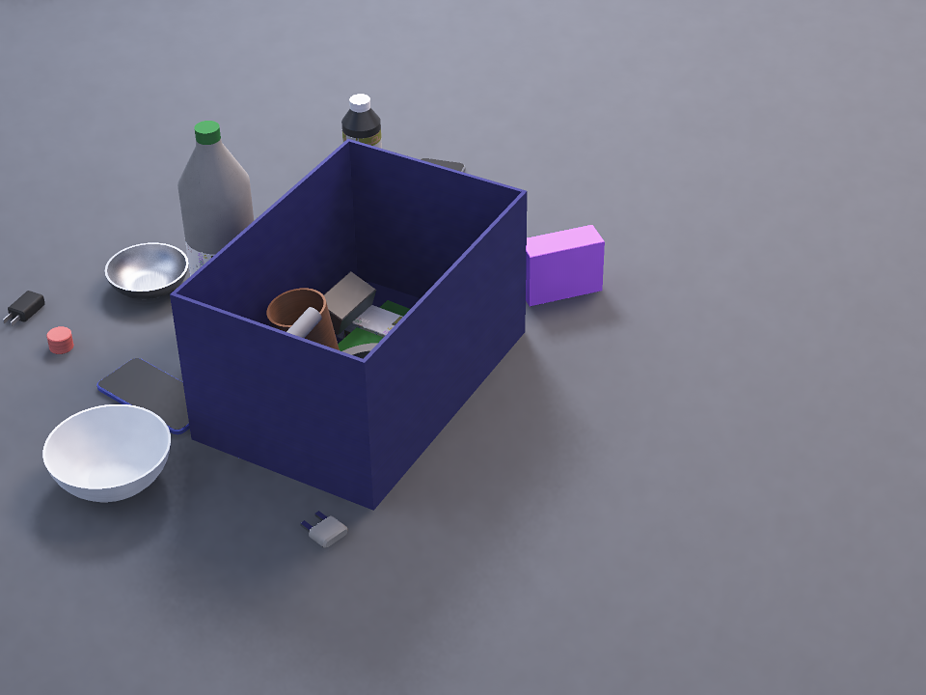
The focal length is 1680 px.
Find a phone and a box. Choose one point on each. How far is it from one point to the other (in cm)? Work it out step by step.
Phone: at (149, 392), depth ≈ 210.8 cm
Box: at (563, 264), depth ≈ 222.6 cm
Gap across the image ≈ 55.1 cm
Depth gap = 222.6 - 210.8 = 11.8 cm
Total distance = √(gap across the image² + depth gap²) = √(55.1² + 11.8²) = 56.3 cm
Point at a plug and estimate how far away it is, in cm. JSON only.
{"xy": [325, 530], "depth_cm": 190.5}
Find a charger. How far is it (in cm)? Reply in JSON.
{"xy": [24, 307], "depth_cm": 223.2}
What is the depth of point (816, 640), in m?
1.787
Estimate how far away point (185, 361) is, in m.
1.968
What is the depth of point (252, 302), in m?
2.071
